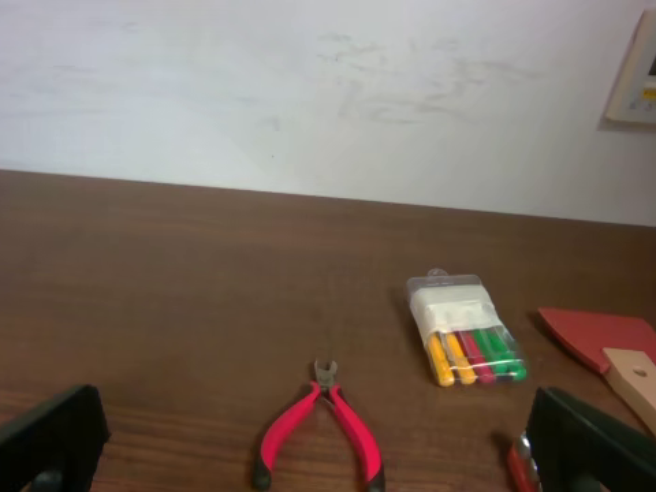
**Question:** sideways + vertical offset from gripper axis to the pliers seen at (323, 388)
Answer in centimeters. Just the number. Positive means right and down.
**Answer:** +0.7, +14.9

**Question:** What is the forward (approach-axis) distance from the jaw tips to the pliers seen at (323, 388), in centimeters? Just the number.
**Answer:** 16.9

